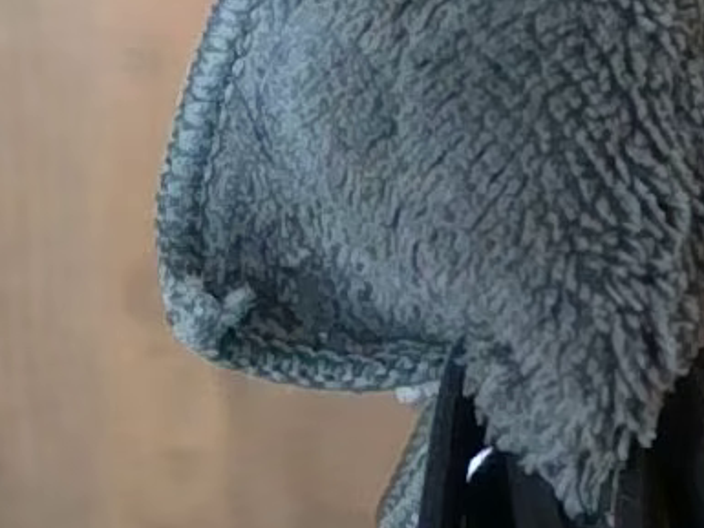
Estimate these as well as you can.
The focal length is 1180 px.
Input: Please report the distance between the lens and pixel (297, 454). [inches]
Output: 20.5
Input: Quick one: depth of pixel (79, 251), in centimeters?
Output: 53.2
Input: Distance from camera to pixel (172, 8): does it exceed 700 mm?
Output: No.
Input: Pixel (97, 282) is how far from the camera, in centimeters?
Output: 53.4
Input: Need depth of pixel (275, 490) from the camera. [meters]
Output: 0.535
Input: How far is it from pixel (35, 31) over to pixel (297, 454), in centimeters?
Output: 20.4
